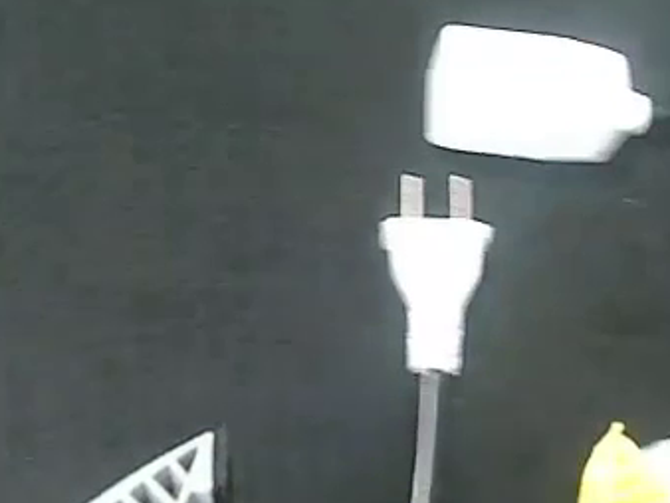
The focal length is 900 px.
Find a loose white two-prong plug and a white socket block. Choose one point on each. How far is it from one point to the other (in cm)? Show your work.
Loose white two-prong plug: at (435, 268), depth ≈ 22.3 cm
White socket block: at (530, 90), depth ≈ 24.0 cm
Gap in the image plane ≈ 5.6 cm
Depth gap = 24.0 - 22.3 = 1.7 cm
Straight-line distance = √(gap in the image plane² + depth gap²) = √(5.6² + 1.7²) = 5.9 cm
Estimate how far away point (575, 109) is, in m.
0.241
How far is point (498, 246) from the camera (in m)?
0.236
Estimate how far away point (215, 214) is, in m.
0.236
